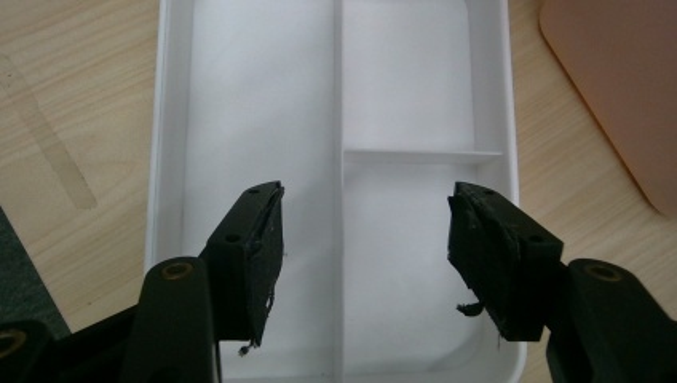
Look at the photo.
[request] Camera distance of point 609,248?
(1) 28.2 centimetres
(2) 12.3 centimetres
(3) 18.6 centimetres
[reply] (3)
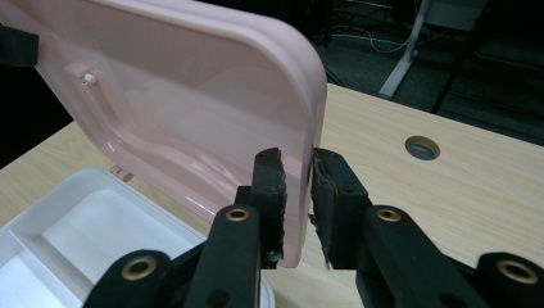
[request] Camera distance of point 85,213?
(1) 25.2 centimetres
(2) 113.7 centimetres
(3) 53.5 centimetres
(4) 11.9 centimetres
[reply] (1)
